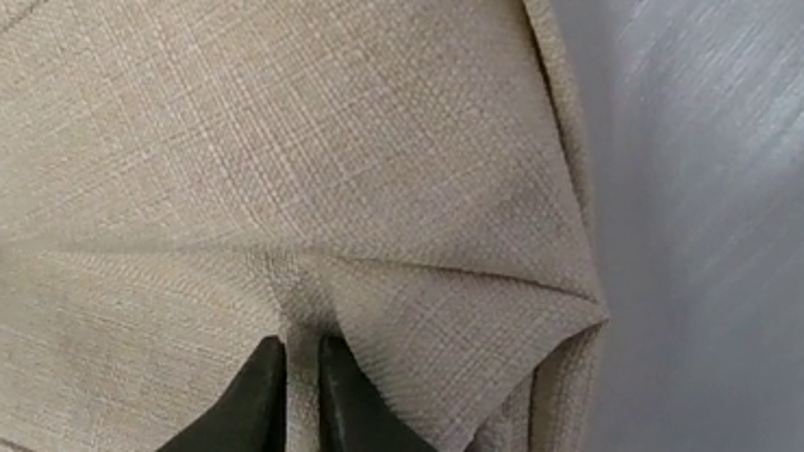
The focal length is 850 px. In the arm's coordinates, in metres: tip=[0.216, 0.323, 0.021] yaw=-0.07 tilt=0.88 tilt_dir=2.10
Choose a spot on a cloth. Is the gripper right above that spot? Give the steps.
Cloth: pixel (259, 94)
Where the gripper would land: (298, 360)
Gap right in the picture ≈ 0.006 m (measured in the arm's xy plane; from this camera angle, the point appears left of the landing spot)
Gap up in the picture ≈ 0.046 m
Picture right, in the arm's axes = (cos(yaw), sin(yaw)) = (cos(-0.07), sin(-0.07)) = (0.998, -0.070)
Picture up, in the arm's axes = (-sin(yaw), cos(yaw)) = (0.070, 0.998)
Move = gap right × picture right + gap up × picture up = 0.006 × (0.998, -0.070) + 0.046 × (0.070, 0.998) = (0.009, 0.045) m
New position = tip + move = (0.216, 0.323) + (0.009, 0.045) = (0.225, 0.368) m
Distance to move = √(0.009² + 0.045²) = 0.046 m
Lined up (within 0.02 m)? 0.046 ≥ 0.02, so no
